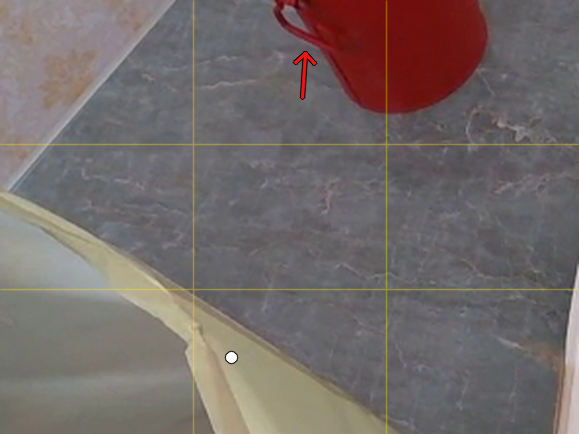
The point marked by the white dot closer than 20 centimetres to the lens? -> Yes.
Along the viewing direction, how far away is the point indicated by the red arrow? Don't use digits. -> Fifty centimetres.
